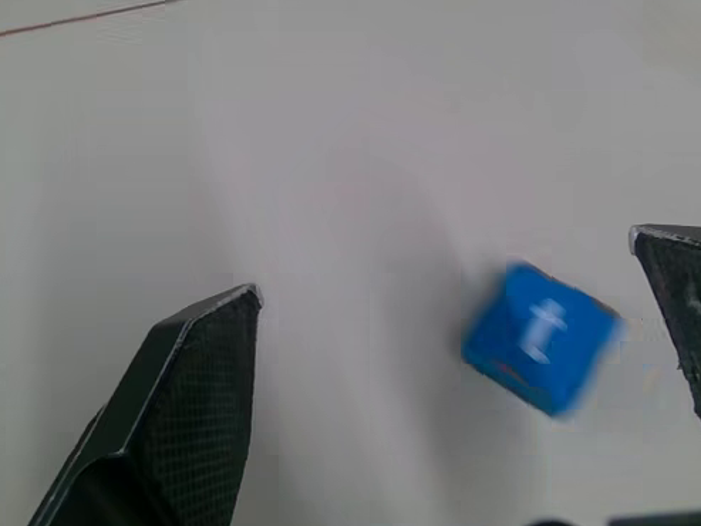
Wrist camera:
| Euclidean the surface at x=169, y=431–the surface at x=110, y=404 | 8 mm |
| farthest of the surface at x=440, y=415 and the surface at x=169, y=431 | The surface at x=440, y=415 |
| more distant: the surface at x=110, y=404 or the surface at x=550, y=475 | The surface at x=550, y=475 |
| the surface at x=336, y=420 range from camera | 137 mm |
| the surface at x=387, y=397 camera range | 140 mm |
